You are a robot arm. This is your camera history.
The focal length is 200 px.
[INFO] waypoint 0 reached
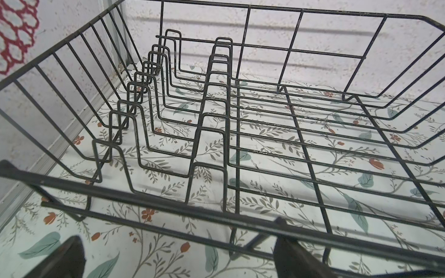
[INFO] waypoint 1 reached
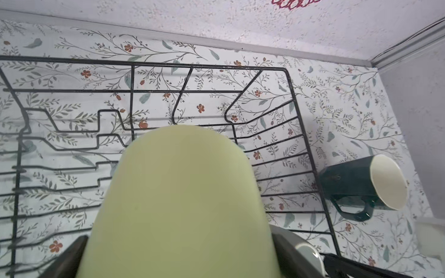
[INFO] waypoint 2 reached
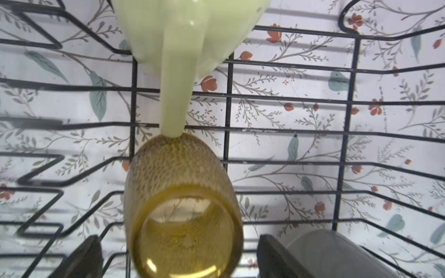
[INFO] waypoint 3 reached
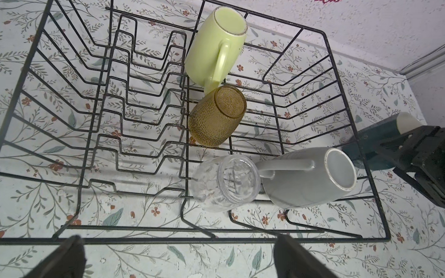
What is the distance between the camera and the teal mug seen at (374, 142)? I'd say 45 cm.
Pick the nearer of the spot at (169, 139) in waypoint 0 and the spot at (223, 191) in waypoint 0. It's the spot at (223, 191) in waypoint 0.
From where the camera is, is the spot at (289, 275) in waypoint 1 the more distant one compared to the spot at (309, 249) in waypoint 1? No.
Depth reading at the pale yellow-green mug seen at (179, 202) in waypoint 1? Looks like 7 cm.
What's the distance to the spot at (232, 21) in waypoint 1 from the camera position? Roughly 46 cm from the viewpoint.
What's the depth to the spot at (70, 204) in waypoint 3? Its depth is about 24 cm.
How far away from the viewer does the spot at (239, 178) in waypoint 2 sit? The spot at (239, 178) in waypoint 2 sits about 21 cm away.
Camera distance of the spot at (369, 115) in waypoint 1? Depth: 63 cm.
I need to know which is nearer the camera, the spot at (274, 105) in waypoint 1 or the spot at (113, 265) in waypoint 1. The spot at (113, 265) in waypoint 1 is in front.
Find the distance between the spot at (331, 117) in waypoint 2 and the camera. Its depth is about 23 cm.
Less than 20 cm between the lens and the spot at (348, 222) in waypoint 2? No.
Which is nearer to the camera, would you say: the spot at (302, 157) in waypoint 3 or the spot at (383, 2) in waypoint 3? That would be the spot at (302, 157) in waypoint 3.
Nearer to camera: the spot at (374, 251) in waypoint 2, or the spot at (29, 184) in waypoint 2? The spot at (29, 184) in waypoint 2 is closer.
